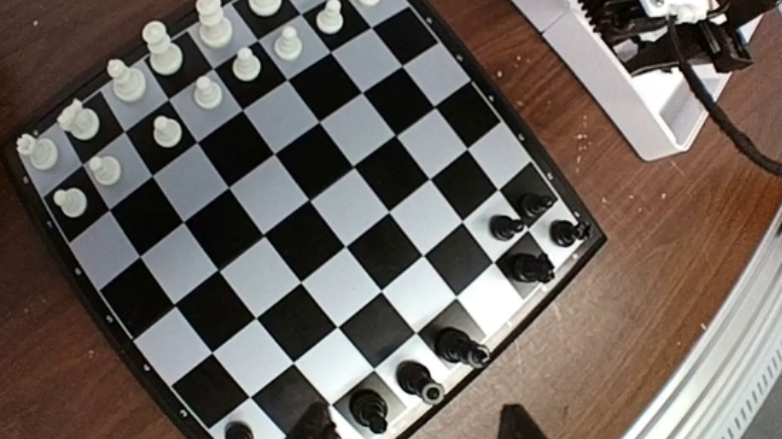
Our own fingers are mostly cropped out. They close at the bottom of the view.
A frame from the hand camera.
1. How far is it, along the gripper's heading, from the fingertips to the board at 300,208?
The board at 300,208 is 164 mm ahead.
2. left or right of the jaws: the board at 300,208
From what I can see, left.
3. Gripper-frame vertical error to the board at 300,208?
Move the gripper 34 mm down.
